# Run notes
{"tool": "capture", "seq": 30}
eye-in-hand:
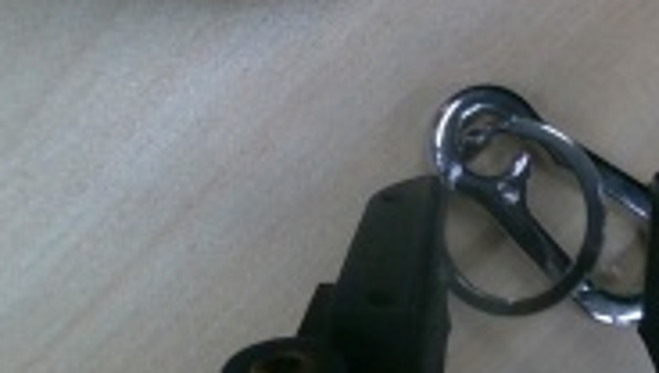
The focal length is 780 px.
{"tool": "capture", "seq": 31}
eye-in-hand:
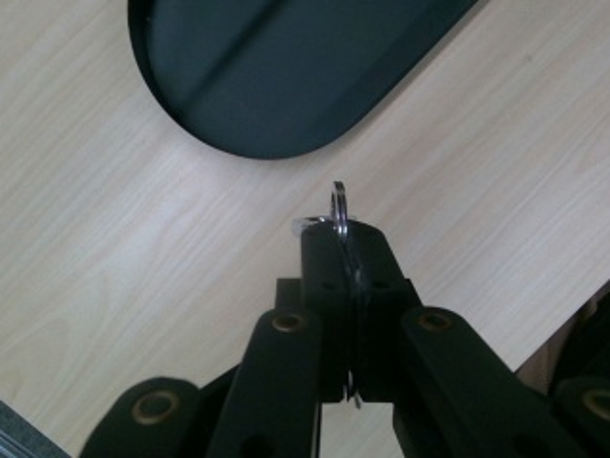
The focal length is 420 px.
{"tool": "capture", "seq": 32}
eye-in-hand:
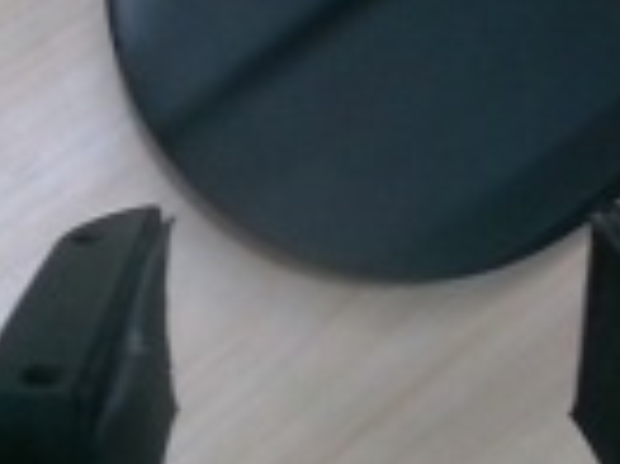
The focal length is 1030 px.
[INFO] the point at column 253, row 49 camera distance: 0.282 meters
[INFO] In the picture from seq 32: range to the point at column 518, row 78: 0.291 meters
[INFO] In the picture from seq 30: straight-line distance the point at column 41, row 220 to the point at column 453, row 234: 0.064 meters
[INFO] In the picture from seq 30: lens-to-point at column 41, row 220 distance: 0.130 meters
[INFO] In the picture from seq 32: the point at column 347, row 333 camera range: 0.277 meters
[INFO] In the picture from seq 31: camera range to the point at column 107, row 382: 0.278 meters
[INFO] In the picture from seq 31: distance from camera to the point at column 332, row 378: 0.081 meters
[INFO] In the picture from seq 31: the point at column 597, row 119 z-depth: 0.274 meters
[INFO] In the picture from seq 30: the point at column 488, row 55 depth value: 0.125 meters
